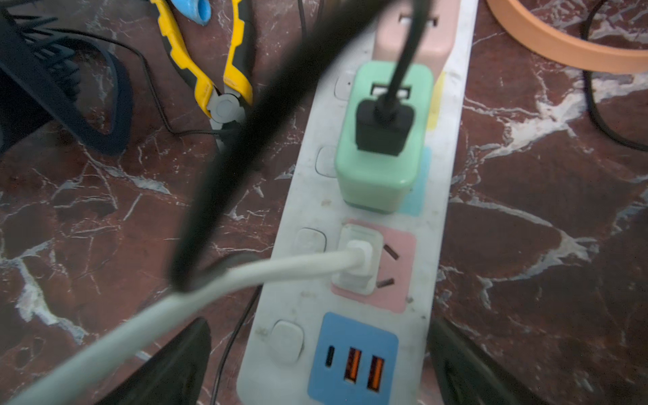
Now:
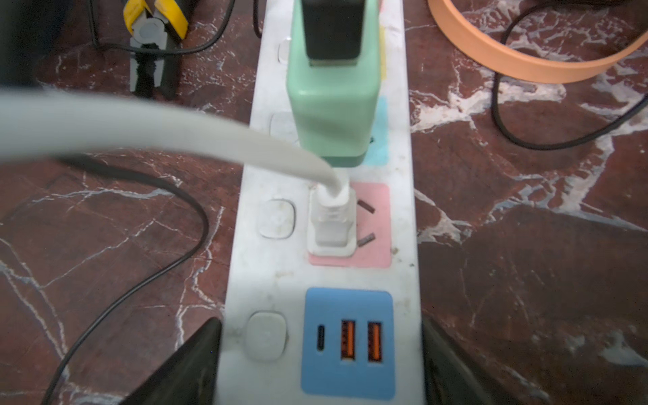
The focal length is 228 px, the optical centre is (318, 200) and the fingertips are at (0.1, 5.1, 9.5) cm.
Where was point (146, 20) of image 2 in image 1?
[218, 98]
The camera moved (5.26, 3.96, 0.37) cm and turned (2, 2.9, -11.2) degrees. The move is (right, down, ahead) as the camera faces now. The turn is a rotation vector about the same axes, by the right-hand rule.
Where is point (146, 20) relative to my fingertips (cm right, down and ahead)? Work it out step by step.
Match in image 1: (218, 98)
Lens distortion: small
Corrected for the turn = (218, 98) rotated by (-2, -2.9, 11.2) degrees = (227, 87)
Parallax in x = 227 − 146 = 81 px
Pixels from centre = 227 − 318 = -91 px
Depth = (focal length × move right − pixels from centre × move ahead) / parallax = (228 × 5.26 − (-91) × 0.37) / 81 = (1199.28 − (-33.67)) / 81 = 1232.95 / 81 = 15.2 cm
Right of the camera ≈ -11.6 cm
Down from the camera ≈ -11.2 cm
Offset = (right, down, depth) − fingertips = (-11.6, -11.2, 15.2) − (0.1, 5.1, 9.5) = (-11.7, -16.3, 5.7) cm
Would closing now pinch that exact spot? no
